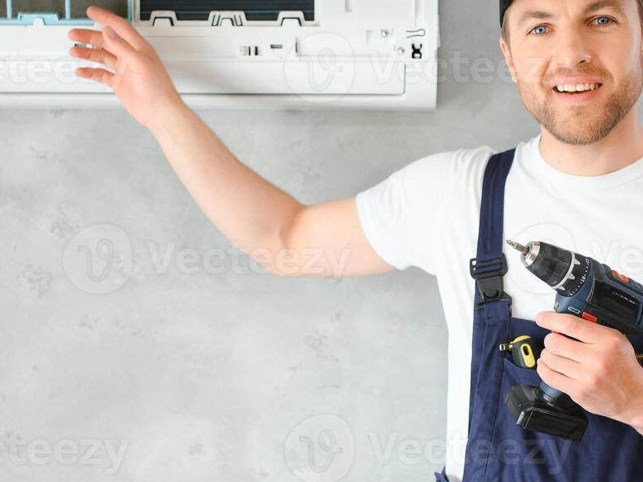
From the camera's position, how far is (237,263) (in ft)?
5.57

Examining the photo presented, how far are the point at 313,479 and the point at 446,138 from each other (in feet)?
2.23

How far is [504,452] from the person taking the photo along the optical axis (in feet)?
4.17

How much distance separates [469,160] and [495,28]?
35 cm

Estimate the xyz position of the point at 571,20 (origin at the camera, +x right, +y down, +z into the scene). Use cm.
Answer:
(35, -31, 126)

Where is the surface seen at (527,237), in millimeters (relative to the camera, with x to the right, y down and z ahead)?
(305, -6, 1325)

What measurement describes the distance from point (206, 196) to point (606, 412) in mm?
711

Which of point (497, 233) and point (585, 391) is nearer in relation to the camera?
point (585, 391)

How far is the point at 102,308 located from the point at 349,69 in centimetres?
64

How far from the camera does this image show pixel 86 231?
1715 mm

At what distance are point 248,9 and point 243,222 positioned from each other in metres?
0.35

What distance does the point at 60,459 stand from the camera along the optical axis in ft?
5.65

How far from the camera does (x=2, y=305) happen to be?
5.66 ft

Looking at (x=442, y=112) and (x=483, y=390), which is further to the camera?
(x=442, y=112)

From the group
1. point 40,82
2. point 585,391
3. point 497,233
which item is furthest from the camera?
point 40,82

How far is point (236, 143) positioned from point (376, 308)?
1.30 ft

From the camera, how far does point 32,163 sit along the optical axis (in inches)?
67.8

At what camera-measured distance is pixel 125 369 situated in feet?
5.61

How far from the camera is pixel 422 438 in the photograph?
167 cm

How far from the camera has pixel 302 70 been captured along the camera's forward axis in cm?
152

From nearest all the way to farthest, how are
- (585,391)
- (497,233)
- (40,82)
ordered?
(585,391) → (497,233) → (40,82)

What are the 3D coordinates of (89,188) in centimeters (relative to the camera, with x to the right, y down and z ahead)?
(-43, -10, 171)

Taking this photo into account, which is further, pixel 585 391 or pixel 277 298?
pixel 277 298
